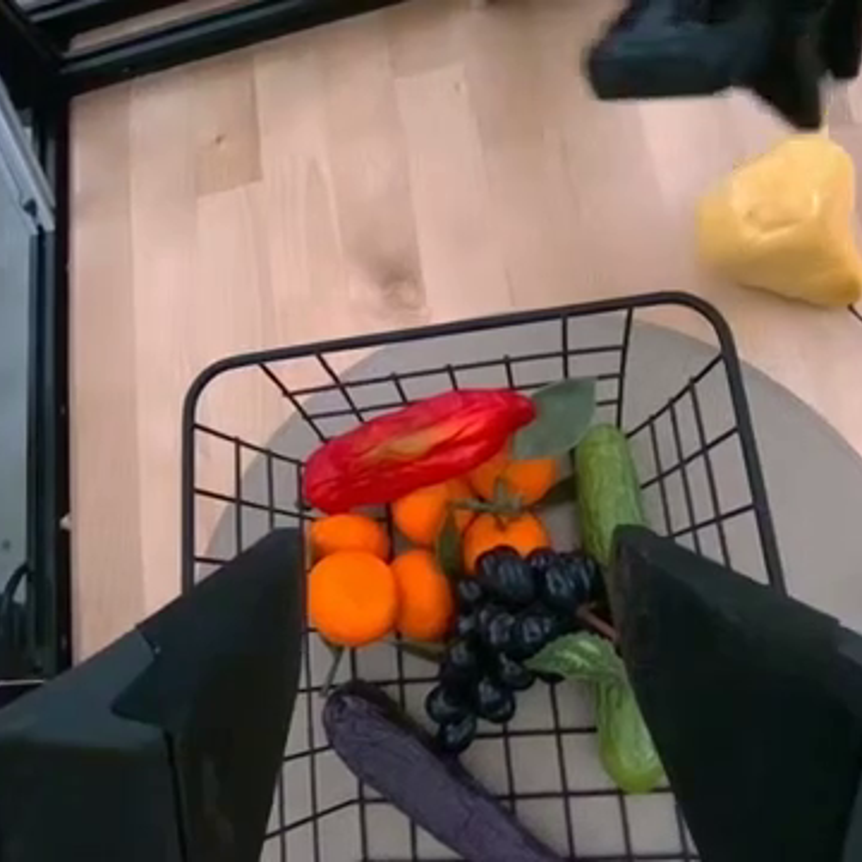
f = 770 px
(1) In OpenGL-style texture coordinates with v = 0 at the bottom of the image, which has the smaller v, the purple eggplant or the red chili at pixel (417, 448)?
1: the purple eggplant 2: the red chili
Solution: 1
(2) If the red chili at pixel (417, 448) and the cucumber got mixed up and traded places, where would the red chili at pixel (417, 448) sit relative to the cucumber afterward, right or left?
1: left 2: right
Solution: 2
(3) I want a half-size crop that includes the cucumber. Which half do I discard, left or right?
1: right 2: left
Solution: 2
